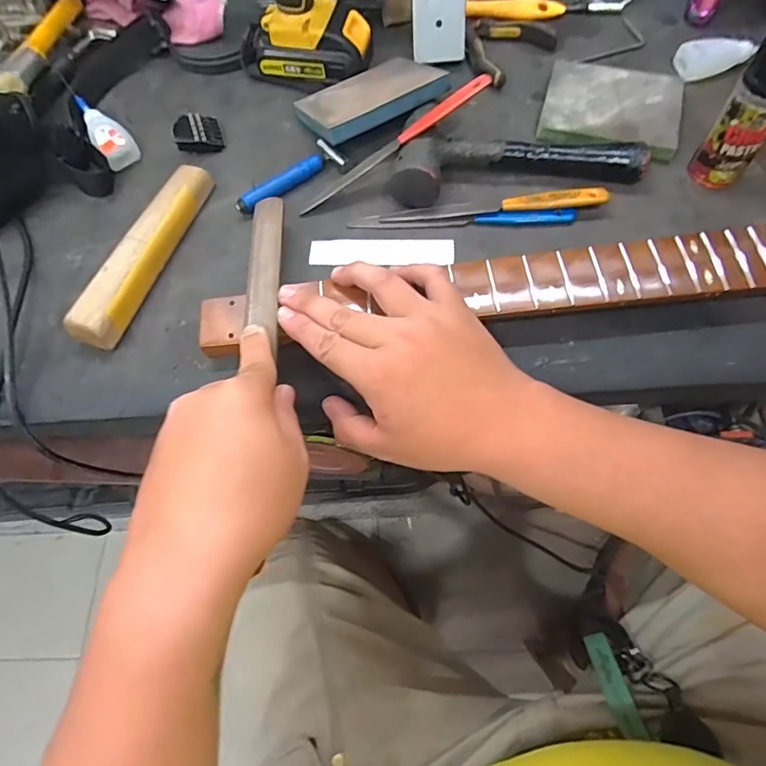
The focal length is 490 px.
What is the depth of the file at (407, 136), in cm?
40.5
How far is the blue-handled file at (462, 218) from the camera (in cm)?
40.9
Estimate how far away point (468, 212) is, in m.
0.397
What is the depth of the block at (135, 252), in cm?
40.1
